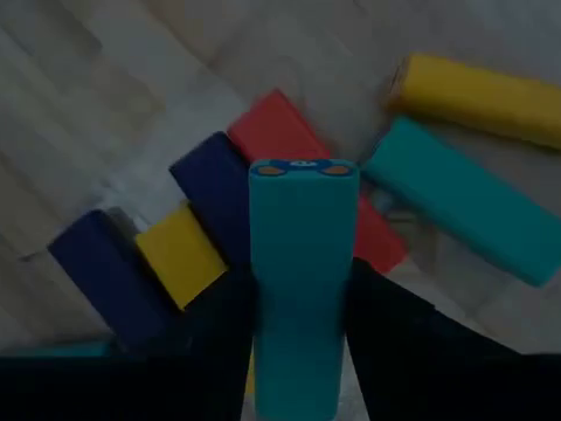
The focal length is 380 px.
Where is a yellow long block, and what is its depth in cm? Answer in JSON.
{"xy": [559, 117], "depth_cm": 11.6}
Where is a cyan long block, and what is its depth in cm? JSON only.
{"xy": [523, 239], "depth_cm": 12.7}
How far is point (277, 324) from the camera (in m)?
0.096
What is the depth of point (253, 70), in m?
0.148
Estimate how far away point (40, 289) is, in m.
0.167
